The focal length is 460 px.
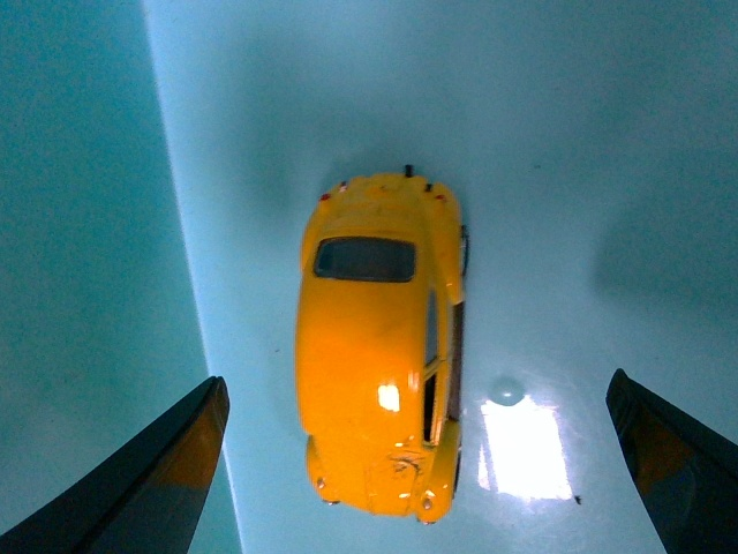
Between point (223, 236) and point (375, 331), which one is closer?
point (375, 331)

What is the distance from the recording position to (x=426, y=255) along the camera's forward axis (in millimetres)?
108

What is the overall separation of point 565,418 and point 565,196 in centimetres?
6.6

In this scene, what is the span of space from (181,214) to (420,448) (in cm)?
11.2

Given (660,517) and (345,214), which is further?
(345,214)

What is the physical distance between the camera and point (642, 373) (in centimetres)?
13.0

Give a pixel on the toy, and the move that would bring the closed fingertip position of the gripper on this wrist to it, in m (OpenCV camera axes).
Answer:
(379, 339), offset (-0.006, -0.009, 0.002)

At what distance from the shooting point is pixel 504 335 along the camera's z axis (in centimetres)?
13.8

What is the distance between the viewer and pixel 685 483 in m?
0.080

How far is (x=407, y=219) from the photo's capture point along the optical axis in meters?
0.110

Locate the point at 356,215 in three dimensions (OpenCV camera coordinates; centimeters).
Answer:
(-0.3, -1.7, 11.3)

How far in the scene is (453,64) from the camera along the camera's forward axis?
12.6 centimetres

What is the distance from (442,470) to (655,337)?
0.070 meters

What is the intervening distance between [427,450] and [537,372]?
45mm

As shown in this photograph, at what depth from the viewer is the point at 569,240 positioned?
0.127m

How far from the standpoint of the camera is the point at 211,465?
9.3 cm

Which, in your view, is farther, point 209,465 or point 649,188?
point 649,188

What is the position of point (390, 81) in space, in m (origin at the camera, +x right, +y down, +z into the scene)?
(0.006, -0.058, 0.131)
